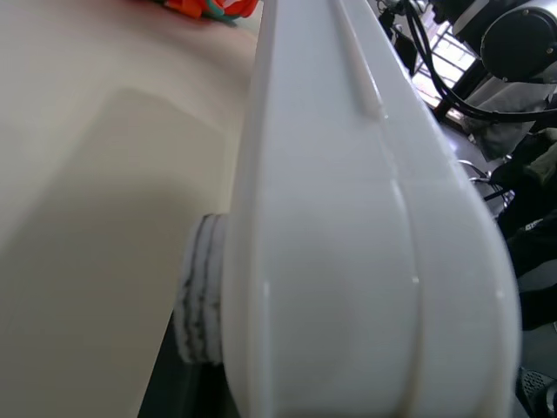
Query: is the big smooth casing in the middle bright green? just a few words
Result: no, it's white
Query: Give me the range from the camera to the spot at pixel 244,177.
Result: 0.073 m.
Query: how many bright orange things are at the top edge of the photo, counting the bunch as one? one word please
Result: one
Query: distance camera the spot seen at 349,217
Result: 0.065 m.
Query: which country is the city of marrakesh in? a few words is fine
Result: morocco
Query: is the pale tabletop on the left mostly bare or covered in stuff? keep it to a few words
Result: mostly bare
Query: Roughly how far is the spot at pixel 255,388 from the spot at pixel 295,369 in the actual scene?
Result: 0.008 m.
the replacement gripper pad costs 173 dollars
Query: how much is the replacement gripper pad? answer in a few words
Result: 173 dollars
